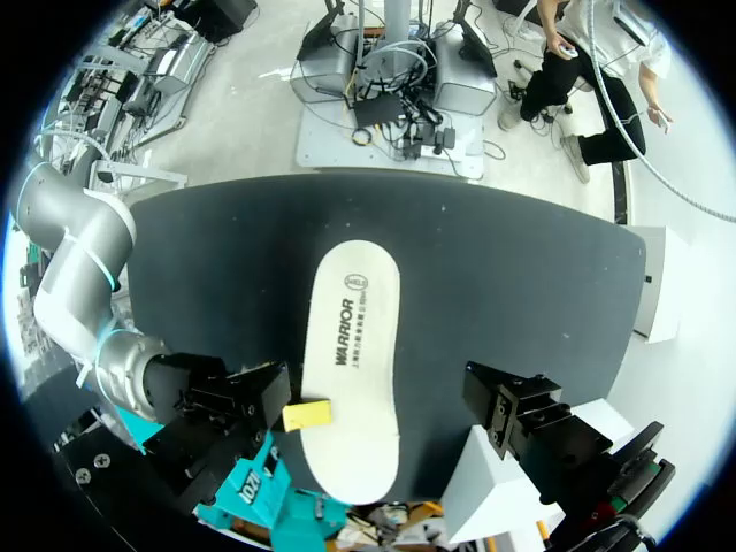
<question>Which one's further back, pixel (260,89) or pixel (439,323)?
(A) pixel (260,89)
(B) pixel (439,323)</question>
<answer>A</answer>
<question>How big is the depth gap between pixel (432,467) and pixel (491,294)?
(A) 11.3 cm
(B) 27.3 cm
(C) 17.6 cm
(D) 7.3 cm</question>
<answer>D</answer>
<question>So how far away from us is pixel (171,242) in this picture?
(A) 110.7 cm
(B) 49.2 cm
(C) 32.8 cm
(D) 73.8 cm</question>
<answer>C</answer>
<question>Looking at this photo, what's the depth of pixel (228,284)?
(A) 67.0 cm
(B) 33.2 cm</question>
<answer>B</answer>
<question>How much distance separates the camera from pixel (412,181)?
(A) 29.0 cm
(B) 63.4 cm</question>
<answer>A</answer>
